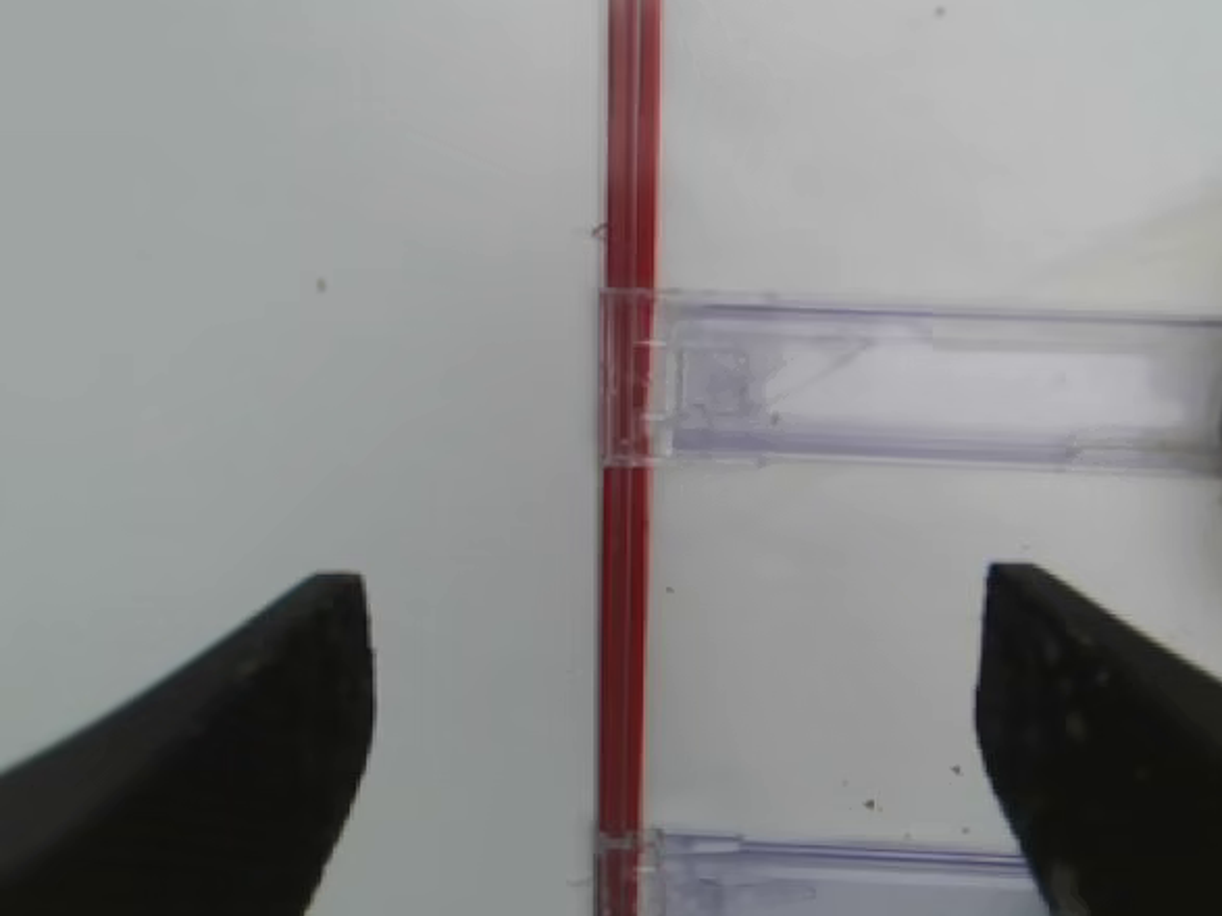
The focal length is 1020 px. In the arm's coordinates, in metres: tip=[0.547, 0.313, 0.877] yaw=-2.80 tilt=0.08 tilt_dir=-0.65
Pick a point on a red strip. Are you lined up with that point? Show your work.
Red strip: pixel (617, 740)
Where the gripper would land: (688, 387)
Error right in the picture ≈ -0.017 m
Error up in the picture ≈ -0.090 m
Picture right, in the arm's axes = (cos(yaw), sin(yaw)) = (cos(-2.80), sin(-2.80)) = (-0.942, -0.335)
Picture up, in the arm's axes = (-sin(yaw), cos(yaw)) = (0.335, -0.942)
Move = error right * picture right + error up * picture up = -0.017 * (-0.942, -0.335) + (-0.090) * (0.335, -0.942) = (-0.014, 0.090) m
Goal = tip + move = (0.547, 0.313) + (-0.014, 0.090) = (0.533, 0.403) m
Length of the move = sqrt((-0.014)^2 + 0.090^2) = 0.091 m
Lined up (within 0.02 m)? 0.091 >= 0.02, so no
